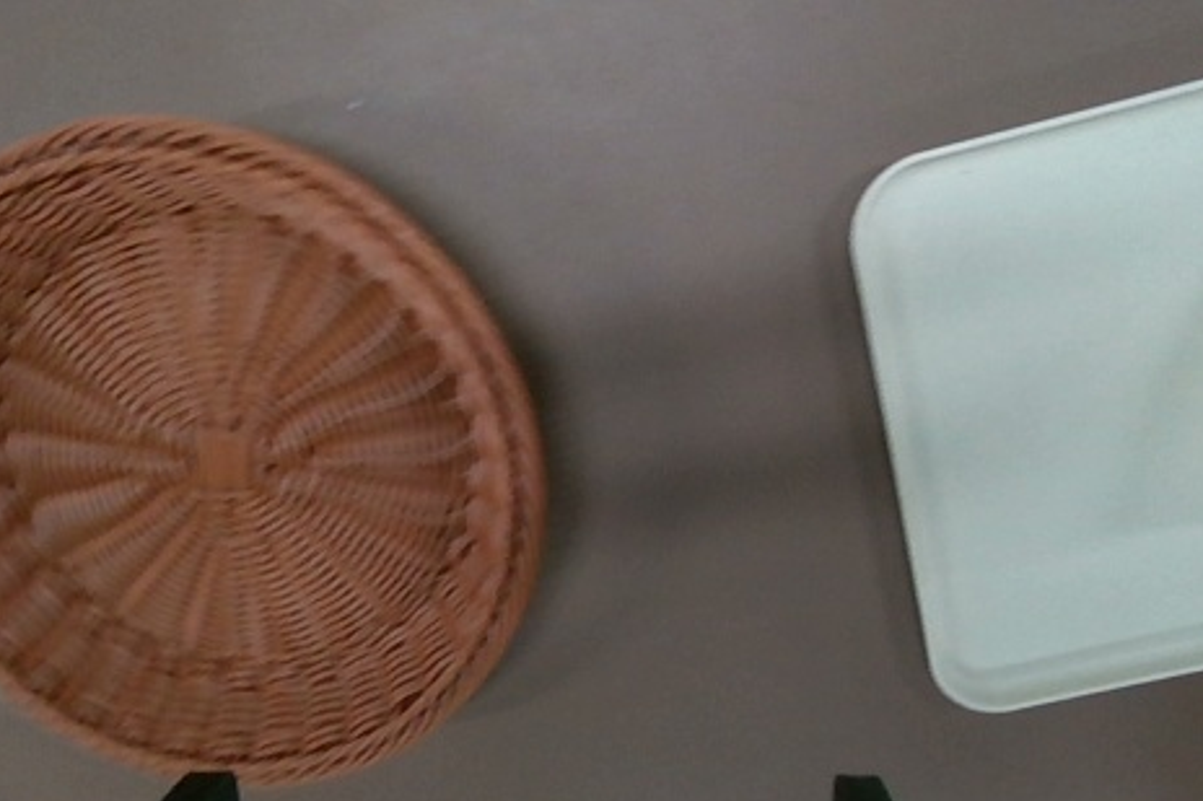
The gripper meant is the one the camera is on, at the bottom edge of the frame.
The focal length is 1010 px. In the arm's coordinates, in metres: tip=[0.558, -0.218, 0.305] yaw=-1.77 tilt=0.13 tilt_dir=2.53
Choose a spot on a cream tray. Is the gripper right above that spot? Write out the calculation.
Cream tray: at (1079, 454)
Spot straight below the gripper: (620, 396)
Offset right in the image ~ 0.207 m
Offset up in the image ~ -0.028 m
Image right, in the arm's axes = (cos(yaw), sin(yaw)) = (cos(-1.77), sin(-1.77)) = (-0.198, -0.980)
Image up, in the arm's axes = (-sin(yaw), cos(yaw)) = (0.980, -0.198)
Move = offset right * image right + offset up * image up = 0.207 * (-0.198, -0.980) + (-0.028) * (0.980, -0.198) = (-0.068, -0.197) m
New position = tip + move = (0.558, -0.218) + (-0.068, -0.197) = (0.490, -0.415) m
Distance to move = sqrt((-0.068)**2 + (-0.197)**2) = 0.208 m
Lined up (within 0.02 m)? 0.208 >= 0.02, so no
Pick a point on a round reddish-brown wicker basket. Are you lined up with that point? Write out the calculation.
Round reddish-brown wicker basket: at (198, 447)
Spot straight below the gripper: (620, 396)
Offset right in the image ~ -0.192 m
Offset up in the image ~ -0.020 m
Image right, in the arm's axes = (cos(yaw), sin(yaw)) = (cos(-1.77), sin(-1.77)) = (-0.198, -0.980)
Image up, in the arm's axes = (-sin(yaw), cos(yaw)) = (0.980, -0.198)
Move = offset right * image right + offset up * image up = -0.192 * (-0.198, -0.980) + (-0.020) * (0.980, -0.198) = (0.018, 0.192) m
New position = tip + move = (0.558, -0.218) + (0.018, 0.192) = (0.576, -0.026) m
Distance to move = sqrt(0.018**2 + 0.192**2) = 0.193 m
Lined up (within 0.02 m)? 0.193 >= 0.02, so no
